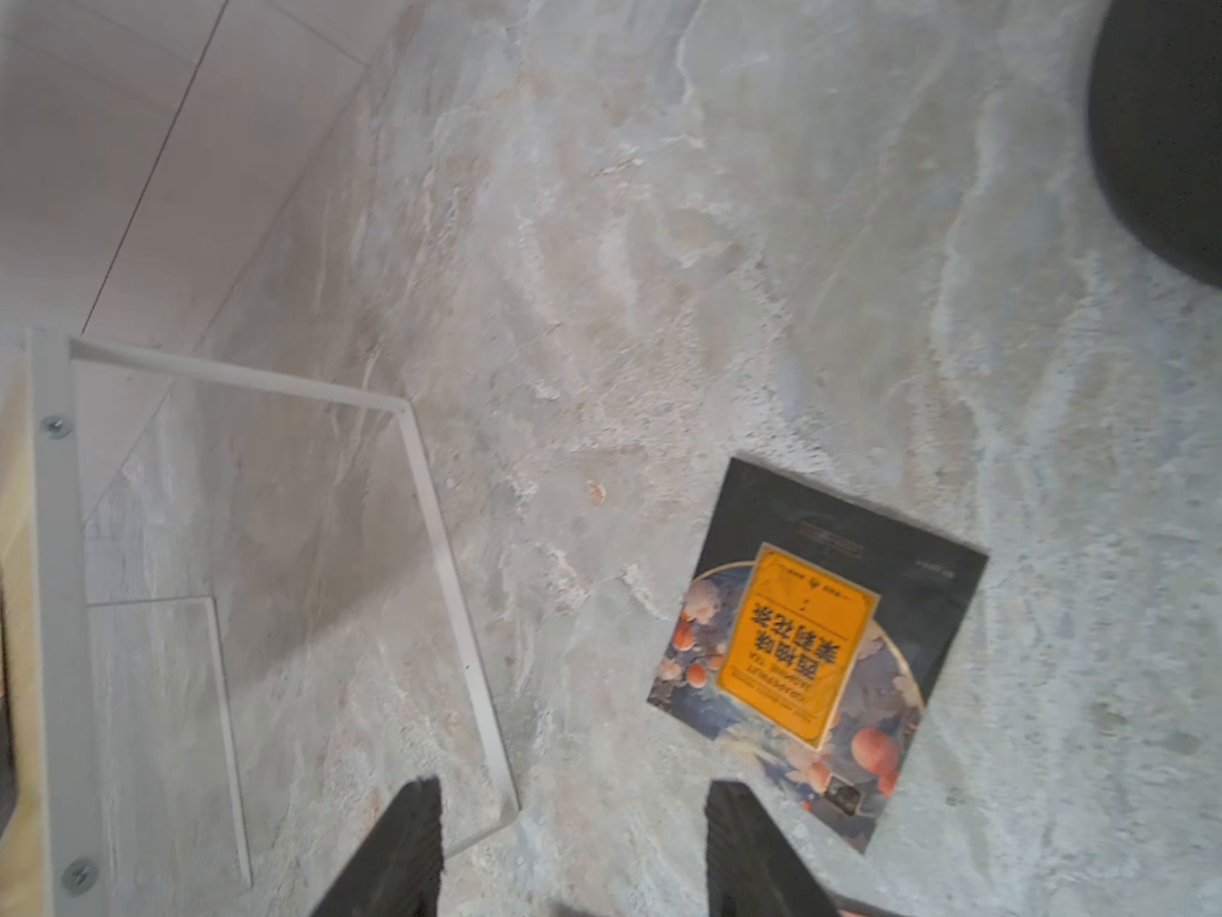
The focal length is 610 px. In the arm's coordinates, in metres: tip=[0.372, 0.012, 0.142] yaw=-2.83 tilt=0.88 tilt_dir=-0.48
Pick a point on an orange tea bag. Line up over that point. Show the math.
Orange tea bag: pixel (811, 646)
Where the gripper would land: (831, 676)
Offset right in the picture: about -0.006 m
Offset up in the picture: about 0.008 m
Picture right, in the arm's axes = (cos(yaw), sin(yaw)) = (cos(-2.83), sin(-2.83)) = (-0.952, -0.307)
Picture up, in the arm's axes = (-sin(yaw), cos(yaw)) = (0.307, -0.952)
Move = offset right * picture right + offset up * picture up = -0.006 * (-0.952, -0.307) + 0.008 * (0.307, -0.952) = (0.008, -0.006) m
Target = tip + move = (0.372, 0.012) + (0.008, -0.006) = (0.380, 0.006) m
Distance to move = sqrt(0.008^2 + (-0.006)^2) = 0.010 m
Lined up already (within 0.02 m)? 0.010 < 0.02, so yes
